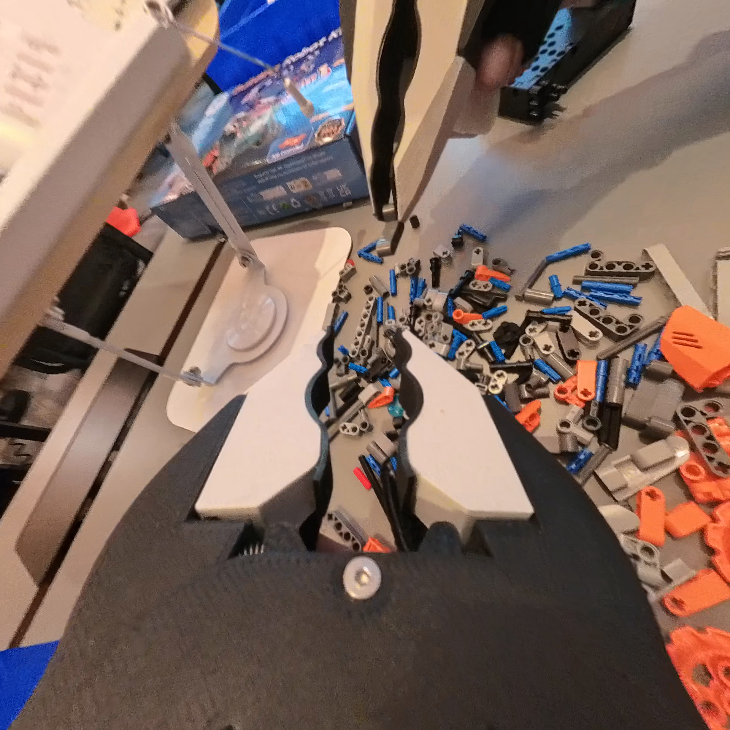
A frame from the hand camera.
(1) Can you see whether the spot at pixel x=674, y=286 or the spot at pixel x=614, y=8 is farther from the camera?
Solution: the spot at pixel x=614, y=8
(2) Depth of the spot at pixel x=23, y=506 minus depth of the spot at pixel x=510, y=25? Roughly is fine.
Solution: roughly 25 cm
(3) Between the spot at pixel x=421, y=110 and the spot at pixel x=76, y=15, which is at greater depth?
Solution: the spot at pixel x=76, y=15
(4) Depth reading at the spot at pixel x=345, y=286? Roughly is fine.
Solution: roughly 27 cm
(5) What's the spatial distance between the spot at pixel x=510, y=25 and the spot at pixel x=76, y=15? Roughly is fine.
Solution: roughly 22 cm
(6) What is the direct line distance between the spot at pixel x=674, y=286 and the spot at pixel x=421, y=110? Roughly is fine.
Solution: roughly 16 cm
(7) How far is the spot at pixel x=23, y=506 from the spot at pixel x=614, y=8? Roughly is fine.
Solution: roughly 76 cm
